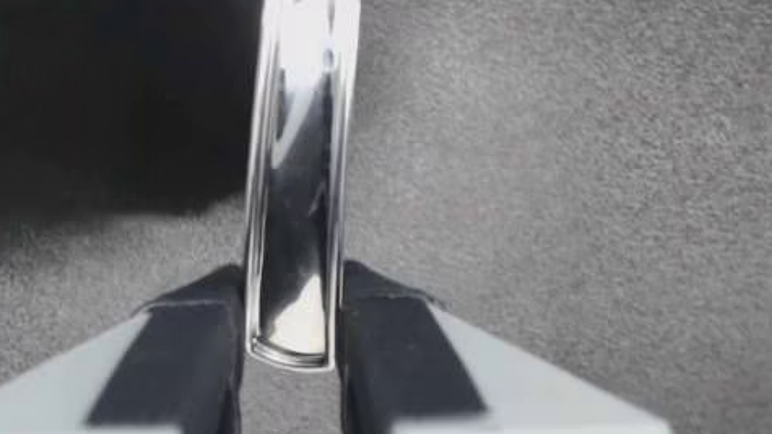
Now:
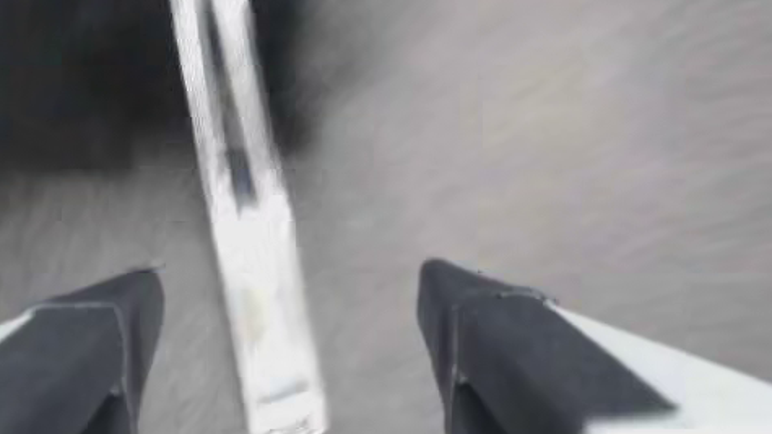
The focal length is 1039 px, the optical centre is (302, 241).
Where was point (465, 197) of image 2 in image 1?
[525, 151]
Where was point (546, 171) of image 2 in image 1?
[609, 131]
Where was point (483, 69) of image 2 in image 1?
[561, 14]
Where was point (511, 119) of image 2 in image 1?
[582, 72]
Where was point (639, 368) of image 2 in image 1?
on the gripper
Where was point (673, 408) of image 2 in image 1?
on the gripper
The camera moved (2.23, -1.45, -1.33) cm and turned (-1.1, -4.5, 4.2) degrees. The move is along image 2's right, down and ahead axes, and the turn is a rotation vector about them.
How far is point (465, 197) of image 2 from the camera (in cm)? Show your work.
Same point in image 1: (525, 151)
Lens distortion: small
With the camera's turn undone = (525, 151) rotated by (1.1, 4.5, -4.2) degrees = (604, 109)
Parallax in x = 604 - 465 = 139 px
Pixels from centre = 604 - 302 = 302 px
Depth = (focal length × move right - pixels from centre × move ahead) / parallax = (1039 × 2.23 - 302 × (-1.33)) / 139 = (2316.97 - (-401.66)) / 139 = 2718.63 / 139 = 19.6 cm
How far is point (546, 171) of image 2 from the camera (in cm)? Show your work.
Same point in image 1: (609, 131)
Lens distortion: small
With the camera's turn undone = (609, 131) rotated by (1.1, 4.5, -4.2) degrees = (691, 82)
Parallax in x = 691 - 546 = 145 px
Pixels from centre = 691 - 302 = 389 px
Depth = (focal length × move right - pixels from centre × move ahead) / parallax = (1039 × 2.23 - 389 × (-1.33)) / 145 = (2316.97 - (-517.37)) / 145 = 2834.34 / 145 = 19.5 cm
